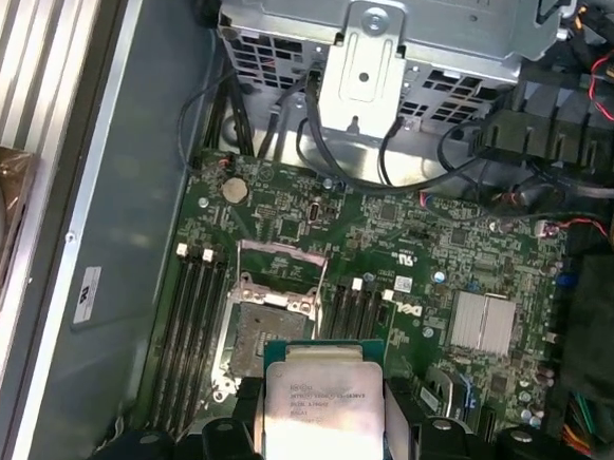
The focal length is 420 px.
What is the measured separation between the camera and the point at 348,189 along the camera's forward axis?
13.22 inches

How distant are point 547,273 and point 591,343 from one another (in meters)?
0.07

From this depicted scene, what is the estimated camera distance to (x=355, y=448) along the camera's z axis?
0.15 metres

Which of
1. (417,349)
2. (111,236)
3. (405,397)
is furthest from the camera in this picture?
(417,349)

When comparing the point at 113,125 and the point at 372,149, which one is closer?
the point at 113,125

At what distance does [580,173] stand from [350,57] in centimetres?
16.6

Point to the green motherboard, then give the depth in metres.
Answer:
(388,237), 0.333 metres

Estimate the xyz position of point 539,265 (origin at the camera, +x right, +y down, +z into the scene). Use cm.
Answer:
(18.3, 2.8, 33.1)

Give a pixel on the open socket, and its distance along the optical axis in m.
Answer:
(265, 327), 0.325 m

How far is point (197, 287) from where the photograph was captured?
0.33m

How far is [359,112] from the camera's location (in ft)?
0.84

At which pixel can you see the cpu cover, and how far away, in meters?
(280, 267), 0.331 meters

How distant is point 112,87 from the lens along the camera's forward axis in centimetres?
19.0

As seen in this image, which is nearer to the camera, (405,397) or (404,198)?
(405,397)

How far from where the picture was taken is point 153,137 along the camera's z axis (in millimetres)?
259

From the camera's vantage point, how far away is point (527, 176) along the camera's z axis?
0.33 metres

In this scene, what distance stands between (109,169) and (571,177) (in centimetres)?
28.0

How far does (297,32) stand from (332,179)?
11.4 cm

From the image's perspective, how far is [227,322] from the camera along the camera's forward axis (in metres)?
0.33

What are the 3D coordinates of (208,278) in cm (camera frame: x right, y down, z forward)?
(-7.7, 3.8, 32.8)
